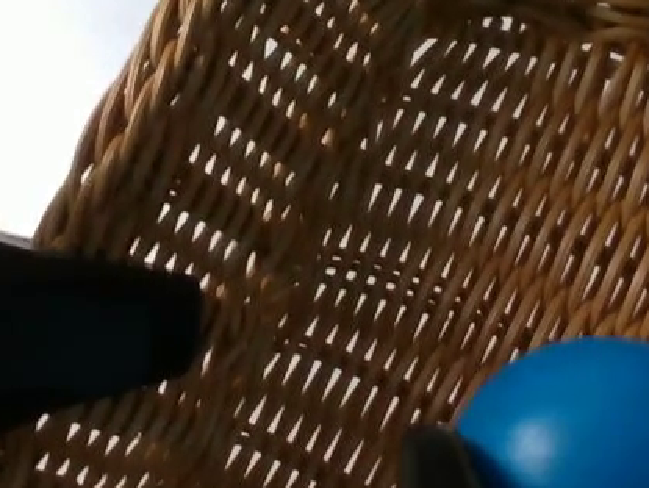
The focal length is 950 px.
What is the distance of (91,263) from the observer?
7.93 inches

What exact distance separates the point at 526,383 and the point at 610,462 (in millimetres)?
17

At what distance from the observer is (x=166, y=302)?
0.703 ft

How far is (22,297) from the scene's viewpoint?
188 mm

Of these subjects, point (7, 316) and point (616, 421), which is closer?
point (616, 421)

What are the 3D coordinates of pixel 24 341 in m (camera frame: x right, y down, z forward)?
(-0.060, 0.020, 0.189)

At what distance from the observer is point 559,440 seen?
0.114 metres

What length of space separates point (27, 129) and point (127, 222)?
0.907 ft

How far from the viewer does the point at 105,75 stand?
0.475 metres

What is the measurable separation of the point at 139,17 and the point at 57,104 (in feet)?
0.201

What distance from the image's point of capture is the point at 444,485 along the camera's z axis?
0.327 ft

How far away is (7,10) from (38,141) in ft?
0.286

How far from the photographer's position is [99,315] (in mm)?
201

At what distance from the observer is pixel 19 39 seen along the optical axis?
0.496 m

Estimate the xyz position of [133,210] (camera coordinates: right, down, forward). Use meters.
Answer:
(-0.045, -0.008, 0.224)

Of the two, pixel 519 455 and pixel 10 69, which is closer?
pixel 519 455
